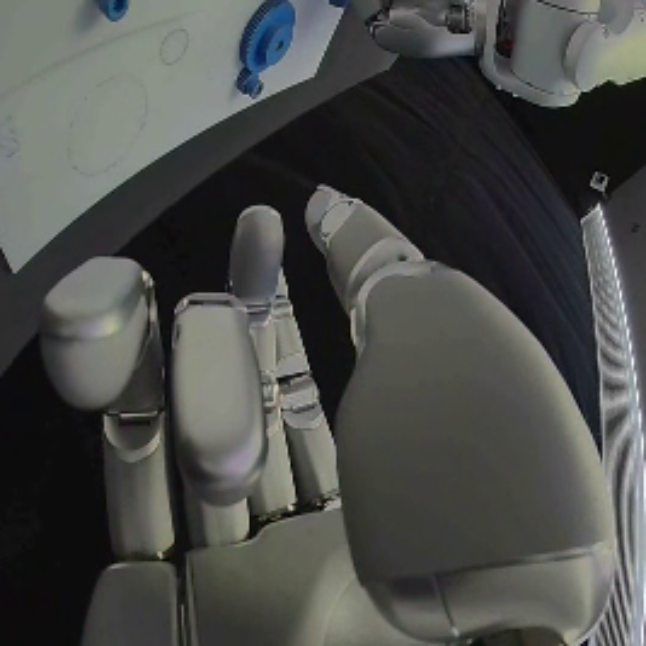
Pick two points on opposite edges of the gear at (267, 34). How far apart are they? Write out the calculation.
True size ≈ 5.6 cm
Endpoints: (251, 68), (284, 1)
Size in pixels = √((284 - 251)² + (68 - 1)²) = 75 px
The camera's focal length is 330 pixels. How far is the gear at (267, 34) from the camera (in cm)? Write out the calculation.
Depth = focal length × true size / size in pixels = 330 × 5.6 / 75 = 24.6 cm
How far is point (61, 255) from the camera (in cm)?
19.9
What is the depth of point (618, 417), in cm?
121.0
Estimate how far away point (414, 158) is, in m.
1.250
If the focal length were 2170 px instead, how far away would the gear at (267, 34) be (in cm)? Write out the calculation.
Depth = focal length × true size / size in pixels = 2170 × 5.6 / 75 = 162.0 cm
